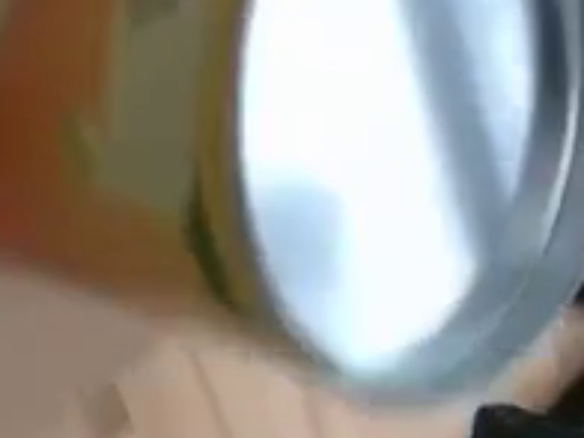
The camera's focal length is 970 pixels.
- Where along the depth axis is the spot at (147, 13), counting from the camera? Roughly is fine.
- The spot at (147, 13) sits about 10 cm away.
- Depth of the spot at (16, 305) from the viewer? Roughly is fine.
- Its depth is about 19 cm.
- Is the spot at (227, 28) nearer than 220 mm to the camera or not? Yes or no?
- yes
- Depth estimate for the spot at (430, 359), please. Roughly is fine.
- About 11 cm from the camera.
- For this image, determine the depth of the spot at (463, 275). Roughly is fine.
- That's 12 cm.
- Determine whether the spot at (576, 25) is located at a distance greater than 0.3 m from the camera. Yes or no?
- no
